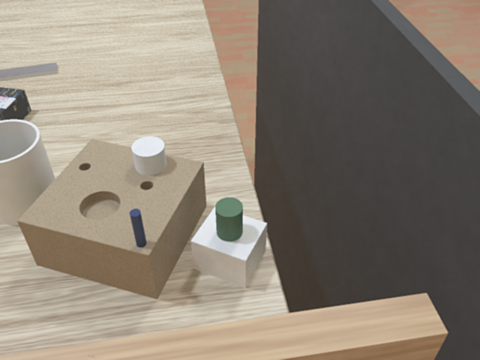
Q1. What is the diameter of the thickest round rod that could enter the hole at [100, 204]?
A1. 4.1 cm.

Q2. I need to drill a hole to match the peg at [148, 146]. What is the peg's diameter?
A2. 3.5 cm.

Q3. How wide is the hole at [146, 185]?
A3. 1.4 cm.

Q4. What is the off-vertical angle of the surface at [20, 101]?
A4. 0°.

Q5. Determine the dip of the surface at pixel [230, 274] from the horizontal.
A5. 90°.

